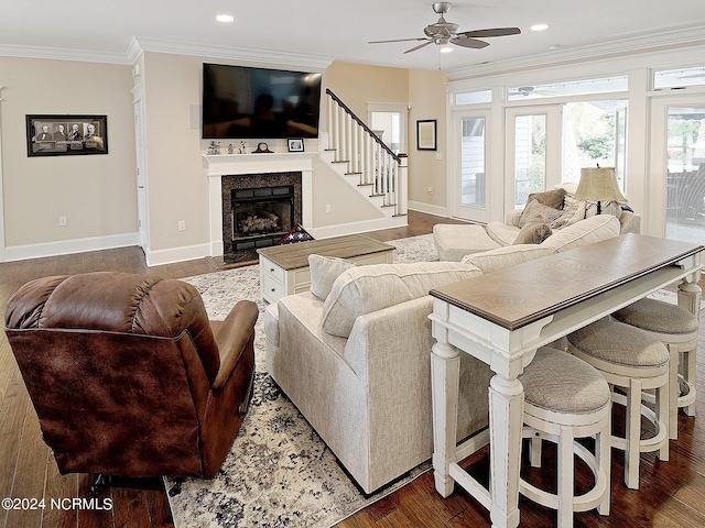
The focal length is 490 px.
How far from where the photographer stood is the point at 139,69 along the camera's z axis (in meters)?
5.97

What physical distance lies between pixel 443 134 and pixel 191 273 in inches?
209

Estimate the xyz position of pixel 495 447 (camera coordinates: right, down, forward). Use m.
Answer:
(0.51, 0.65, 1.75)

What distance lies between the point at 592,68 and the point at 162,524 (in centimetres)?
669

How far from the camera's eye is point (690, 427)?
98.3 inches

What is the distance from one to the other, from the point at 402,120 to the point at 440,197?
184 cm

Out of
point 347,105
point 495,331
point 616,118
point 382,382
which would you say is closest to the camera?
point 495,331

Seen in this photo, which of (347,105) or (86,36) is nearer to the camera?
(86,36)

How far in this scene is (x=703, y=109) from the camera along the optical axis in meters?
5.20

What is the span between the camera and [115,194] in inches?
269

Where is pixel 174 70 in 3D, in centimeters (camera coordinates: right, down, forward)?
(-213, -231, 591)

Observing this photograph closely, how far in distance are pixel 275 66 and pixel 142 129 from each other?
193cm

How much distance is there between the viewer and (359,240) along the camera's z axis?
16.0 ft

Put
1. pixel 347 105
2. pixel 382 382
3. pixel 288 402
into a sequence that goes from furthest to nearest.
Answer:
pixel 347 105
pixel 288 402
pixel 382 382

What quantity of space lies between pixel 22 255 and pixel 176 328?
5.97m

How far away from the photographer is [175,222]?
623cm

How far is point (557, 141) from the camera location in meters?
6.95

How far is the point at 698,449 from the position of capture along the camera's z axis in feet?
7.61

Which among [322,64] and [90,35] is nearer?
[90,35]

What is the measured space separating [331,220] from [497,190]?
273 cm

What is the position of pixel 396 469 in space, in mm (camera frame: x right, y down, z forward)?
(184, 867, 2084)

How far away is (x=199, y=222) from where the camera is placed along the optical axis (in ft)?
21.0

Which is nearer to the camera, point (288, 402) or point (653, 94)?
point (288, 402)
